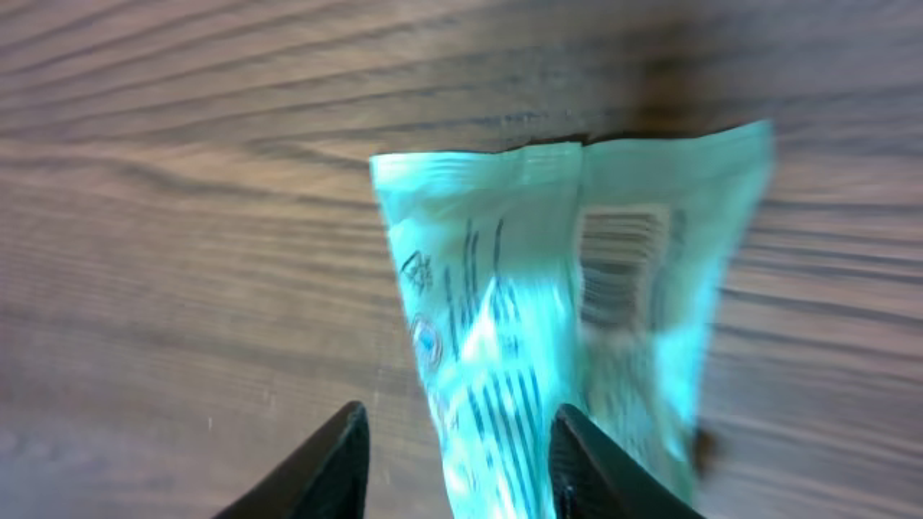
(1) Horizontally speaking, is the green packet right of the tool tip? (yes/no)
Solution: Yes
(2) To point directly at the green packet, which way does the arm need to shift in the wrist camera view, upward or downward?
Solution: up
(3) How far in front of the tool tip does the green packet sit along the tool axis, ignoring sideways offset in cm? Number only.
Solution: 3.4
